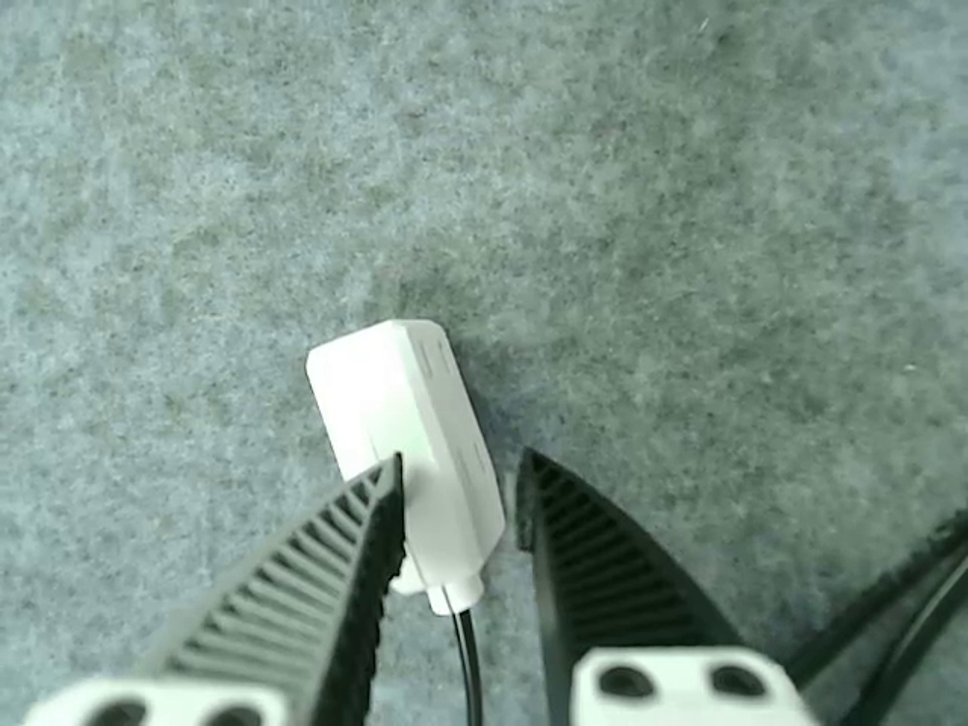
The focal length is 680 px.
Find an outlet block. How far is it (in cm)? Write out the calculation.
Location: (406, 431)
Edge pixels: (367, 329), (467, 608)
Apparent size = √((467 - 367)² + (608 - 329)²) = 296 px
True size ≈ 5.7 cm
Depth = focal length · true size / apparent size = 680 · 5.7 / 296 = 13.1 cm
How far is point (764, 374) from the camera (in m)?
0.146
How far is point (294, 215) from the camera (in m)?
0.154
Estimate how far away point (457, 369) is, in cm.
14.7
